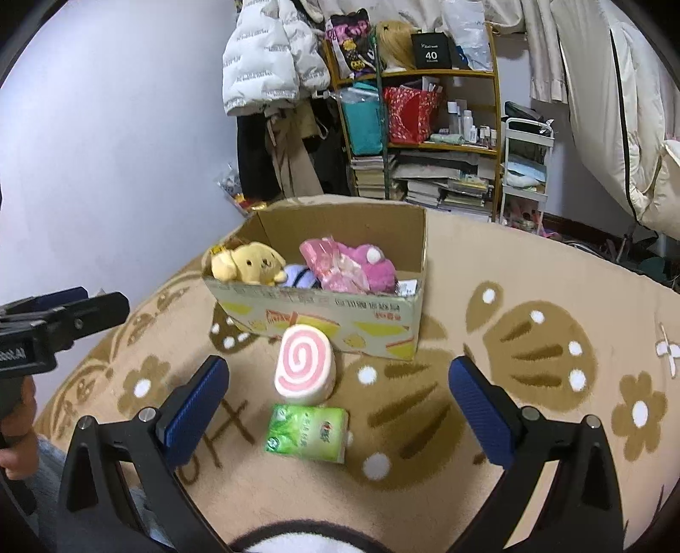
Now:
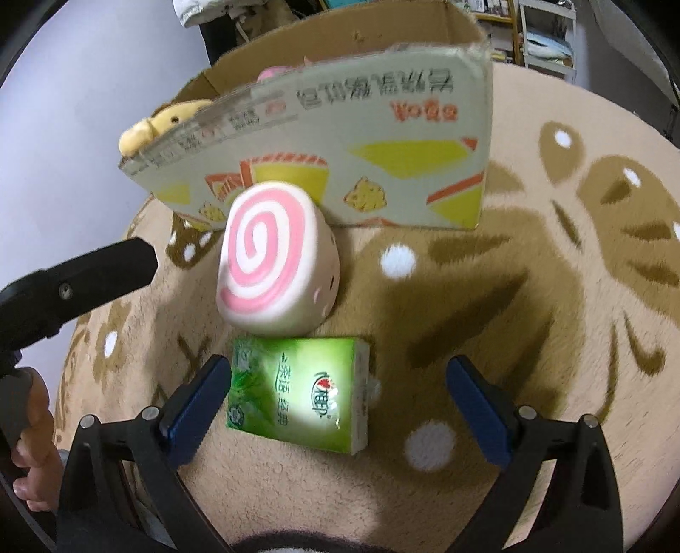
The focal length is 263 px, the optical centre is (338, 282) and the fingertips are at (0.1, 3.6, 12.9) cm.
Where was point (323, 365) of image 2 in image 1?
[327, 419]
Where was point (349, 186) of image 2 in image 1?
[347, 335]
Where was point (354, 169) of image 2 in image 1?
[351, 329]
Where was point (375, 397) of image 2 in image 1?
[349, 440]
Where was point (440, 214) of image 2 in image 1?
[392, 353]
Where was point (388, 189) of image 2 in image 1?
[366, 340]
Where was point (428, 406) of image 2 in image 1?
[376, 446]
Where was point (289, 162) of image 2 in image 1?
[320, 320]
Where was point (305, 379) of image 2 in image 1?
[317, 425]
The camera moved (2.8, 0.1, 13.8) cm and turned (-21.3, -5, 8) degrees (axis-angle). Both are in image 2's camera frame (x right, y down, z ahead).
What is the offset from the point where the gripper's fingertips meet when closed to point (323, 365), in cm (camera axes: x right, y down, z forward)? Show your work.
In image 1: (327, 419)
Lens distortion: too large to triangulate
Depth by eye ≈ 11.1 cm
Right of the camera = (x − centre x) × depth ÷ focal length = (323 − 338) × 11.1 ÷ 263 = -0.6 cm
Down from the camera = (y − centre y) × depth ÷ focal length = (365 − 282) × 11.1 ÷ 263 = 3.5 cm
From the fingertips = (right, down, depth) − fingertips = (-0.6, 3.5, 11.1) − (0.1, 3.6, 12.9) = (-0.7, -0.1, -1.8) cm
Between the fingers? yes
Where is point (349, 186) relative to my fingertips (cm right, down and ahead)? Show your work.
In image 1: (347, 335)
Lens distortion: too large to triangulate
Depth by eye ≈ 13.0 cm
Right of the camera ≈ 0.5 cm
Down from the camera ≈ -5.0 cm
From the fingertips = (right, down, depth) − fingertips = (0.5, -5.0, 13.0) − (0.1, 3.6, 12.9) = (0.4, -8.6, 0.1) cm
Between the fingers? no
